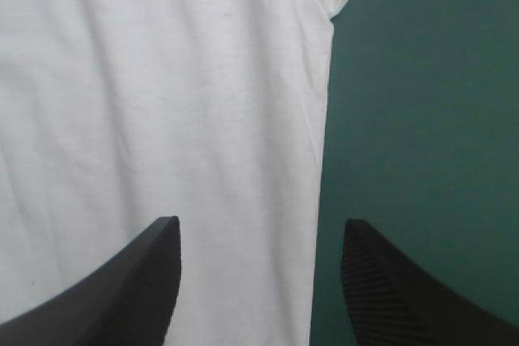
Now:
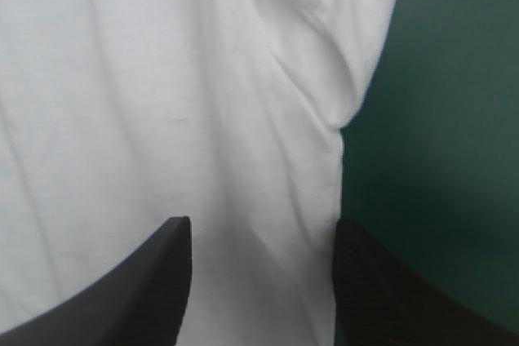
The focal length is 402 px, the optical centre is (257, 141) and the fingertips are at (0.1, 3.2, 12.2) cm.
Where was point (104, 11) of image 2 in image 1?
out of view
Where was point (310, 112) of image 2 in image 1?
[320, 8]
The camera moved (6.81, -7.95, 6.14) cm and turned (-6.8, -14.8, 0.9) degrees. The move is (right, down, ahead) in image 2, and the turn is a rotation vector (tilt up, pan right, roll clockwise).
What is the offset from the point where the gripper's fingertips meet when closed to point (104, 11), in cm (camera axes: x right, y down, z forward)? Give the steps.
Match in image 1: out of view, so can't triangulate
Depth by eye ~ 13.8 cm
Right of the camera = (x - centre x) * depth / focal length = (104 - 257) * 13.8 / 402 = -5.3 cm
Down from the camera = (y - centre y) * depth / focal length = (11 - 141) * 13.8 / 402 = -4.5 cm
From the fingertips = (right, down, depth) - fingertips = (-5.3, -4.5, 13.8) - (0.1, 3.2, 12.2) = (-5.4, -7.7, 1.6) cm
Between the fingers? no
